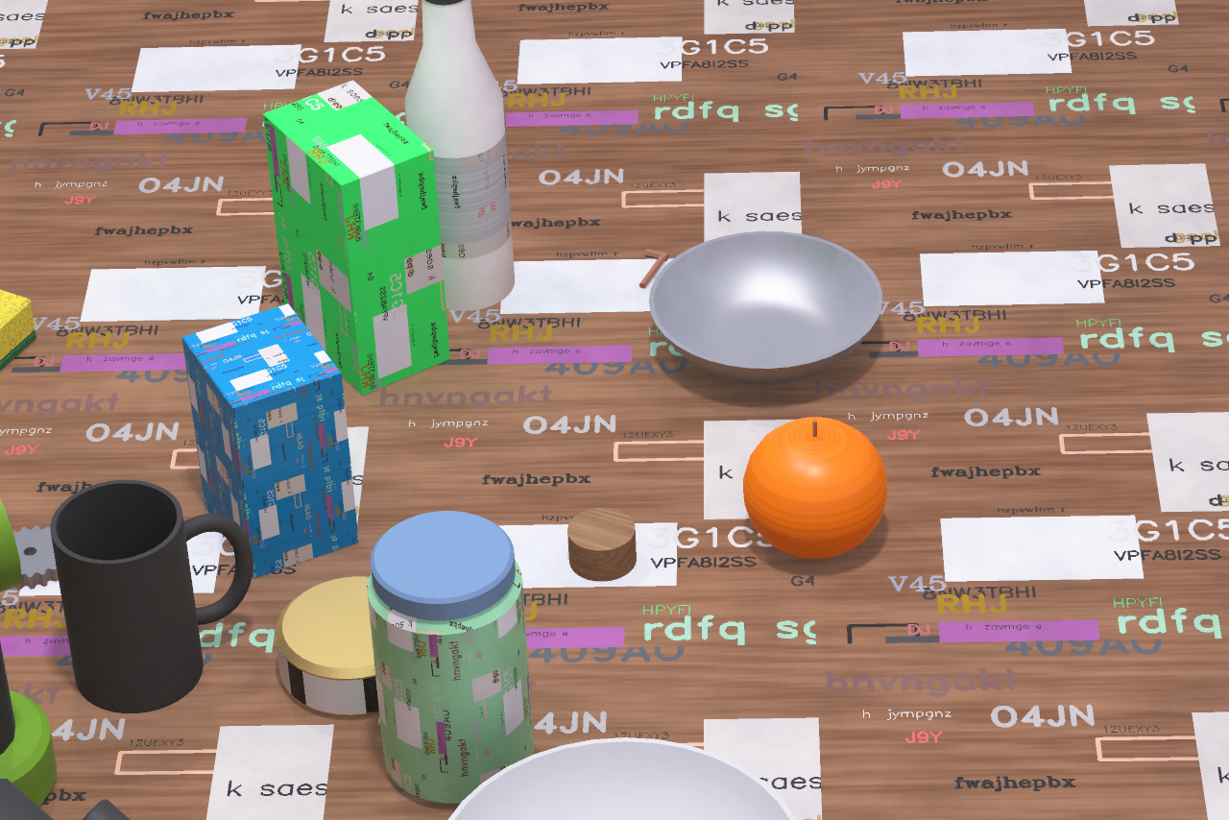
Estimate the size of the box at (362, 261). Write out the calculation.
Real span ≈ 18.5 cm
Edge pixels: (342, 84), (377, 389)
Span in pixels = √((377 − 342)² + (389 − 84)²) = 307 px
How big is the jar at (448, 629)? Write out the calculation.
Real span ≈ 15.4 cm
Edge pixels: (437, 512), (465, 797)
Span in pixels = √((465 − 437)² + (797 − 512)²) = 286 px
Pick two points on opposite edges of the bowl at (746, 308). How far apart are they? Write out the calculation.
Real span ≈ 14.0 cm
Edge pixels: (650, 308), (880, 308)
Span in pixels = 880 − 650 = 230 px
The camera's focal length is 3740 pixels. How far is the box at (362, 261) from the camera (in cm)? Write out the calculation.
Depth = focal length × real span / span in pixels = 3740 × 18.5 / 307 = 225.4 cm
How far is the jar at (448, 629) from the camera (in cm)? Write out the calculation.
Depth = focal length × real span / span in pixels = 3740 × 15.4 / 286 = 201.4 cm
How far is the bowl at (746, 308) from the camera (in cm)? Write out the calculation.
Depth = focal length × real span / span in pixels = 3740 × 14.0 / 230 = 227.7 cm
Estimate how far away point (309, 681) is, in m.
2.035
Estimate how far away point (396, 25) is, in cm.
261.2
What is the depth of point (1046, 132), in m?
2.476
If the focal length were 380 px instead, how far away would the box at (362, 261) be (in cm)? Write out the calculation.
Depth = focal length × real span / span in pixels = 380 × 18.5 / 307 = 22.9 cm
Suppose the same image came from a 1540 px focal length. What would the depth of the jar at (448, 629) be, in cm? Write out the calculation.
Depth = focal length × real span / span in pixels = 1540 × 15.4 / 286 = 82.9 cm
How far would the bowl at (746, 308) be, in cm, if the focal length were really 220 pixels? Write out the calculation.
Depth = focal length × real span / span in pixels = 220 × 14.0 / 230 = 13.4 cm
